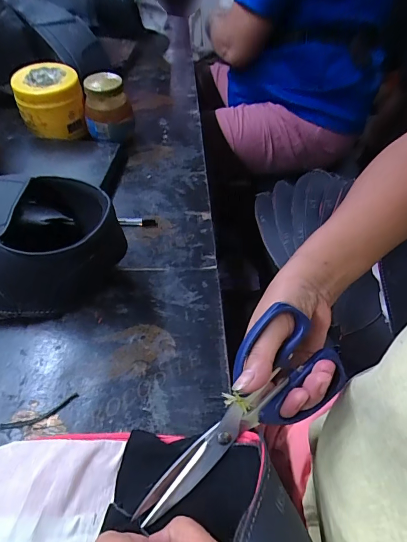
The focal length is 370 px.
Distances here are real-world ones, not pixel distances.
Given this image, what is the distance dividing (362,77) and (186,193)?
50.4cm

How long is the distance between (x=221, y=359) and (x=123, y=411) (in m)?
0.101

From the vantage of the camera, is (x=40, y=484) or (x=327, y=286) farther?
(x=327, y=286)

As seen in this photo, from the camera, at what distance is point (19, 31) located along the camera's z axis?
1.837 feet

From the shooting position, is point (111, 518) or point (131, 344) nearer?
point (111, 518)

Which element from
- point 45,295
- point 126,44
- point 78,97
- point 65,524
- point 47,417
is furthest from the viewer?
point 126,44

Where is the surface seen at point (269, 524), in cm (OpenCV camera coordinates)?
(4.1, 15.8, 23.2)

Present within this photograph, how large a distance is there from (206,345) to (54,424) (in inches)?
5.98

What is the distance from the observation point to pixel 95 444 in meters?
0.280

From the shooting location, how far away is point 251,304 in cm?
131.4

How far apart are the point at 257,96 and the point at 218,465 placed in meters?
0.796

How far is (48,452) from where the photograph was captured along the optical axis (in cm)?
27.3

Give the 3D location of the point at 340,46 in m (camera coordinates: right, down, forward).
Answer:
(0.269, -0.442, 0.732)

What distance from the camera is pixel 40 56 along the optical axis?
585mm

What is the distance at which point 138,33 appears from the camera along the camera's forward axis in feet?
2.925

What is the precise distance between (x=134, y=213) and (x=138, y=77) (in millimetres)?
434

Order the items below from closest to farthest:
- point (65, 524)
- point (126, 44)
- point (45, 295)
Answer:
1. point (65, 524)
2. point (45, 295)
3. point (126, 44)

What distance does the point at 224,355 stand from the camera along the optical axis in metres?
0.363

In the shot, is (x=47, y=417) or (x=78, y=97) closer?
(x=47, y=417)

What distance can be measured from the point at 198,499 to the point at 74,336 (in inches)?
7.54

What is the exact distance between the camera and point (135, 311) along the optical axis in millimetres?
393

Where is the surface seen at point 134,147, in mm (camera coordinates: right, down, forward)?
(-109, -194, 582)

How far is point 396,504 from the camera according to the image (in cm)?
22.9
